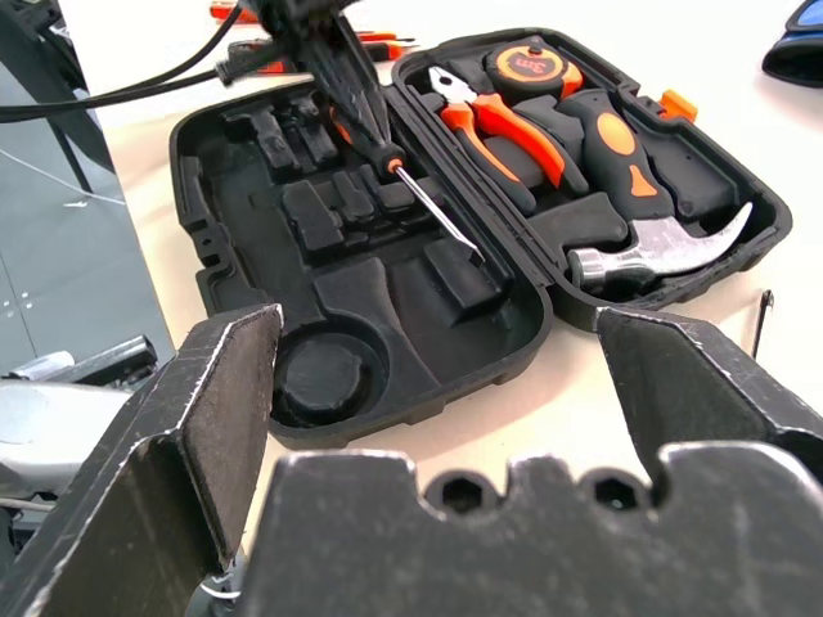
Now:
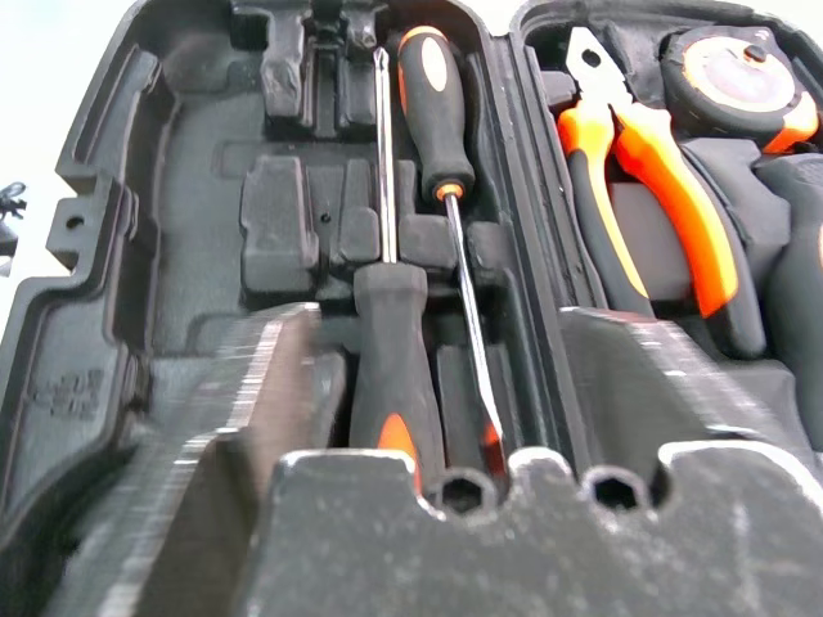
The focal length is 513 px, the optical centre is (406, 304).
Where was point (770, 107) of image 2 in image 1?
[553, 75]
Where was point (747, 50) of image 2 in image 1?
[530, 50]
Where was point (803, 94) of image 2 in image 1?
[568, 63]
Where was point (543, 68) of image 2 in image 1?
[421, 94]
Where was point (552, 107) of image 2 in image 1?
[434, 111]
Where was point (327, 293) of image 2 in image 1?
[350, 242]
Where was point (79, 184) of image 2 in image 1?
[196, 225]
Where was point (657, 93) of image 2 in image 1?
[490, 87]
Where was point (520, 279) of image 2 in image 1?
[452, 196]
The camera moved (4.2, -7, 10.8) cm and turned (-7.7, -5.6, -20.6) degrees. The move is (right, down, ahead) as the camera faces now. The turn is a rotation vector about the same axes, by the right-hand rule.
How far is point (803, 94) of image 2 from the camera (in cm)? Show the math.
In image 1: (568, 63)
Lens distortion: small
Corrected for the turn = (568, 63) rotated by (7.7, 5.6, 20.6) degrees = (736, 54)
Parallax in x = 736 − 803 = -67 px
Pixels from centre = 736 − 406 = 330 px
Depth = (focal length × move right − pixels from centre × move ahead) ÷ parallax = (513 × 4.2 − 330 × 10.8) ÷ (-67) = (2154.6 − 3564) ÷ (-67) = -1409.4 ÷ (-67) = 21.0 cm
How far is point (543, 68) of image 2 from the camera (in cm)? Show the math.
In image 1: (421, 94)
Lens distortion: small
Corrected for the turn = (421, 94) rotated by (7.7, 5.6, 20.6) degrees = (565, 36)
Parallax in y = 36 − 68 = -32 px
Pixels from centre = 36 − 304 = -268 px
Depth = (focal length × move down − pixels from centre × move ahead) ÷ parallax = (513 × (-7) − (-268) × 10.8) ÷ (-32) = (-3591 − (-2894.4)) ÷ (-32) = -696.6 ÷ (-32) = 21.8 cm
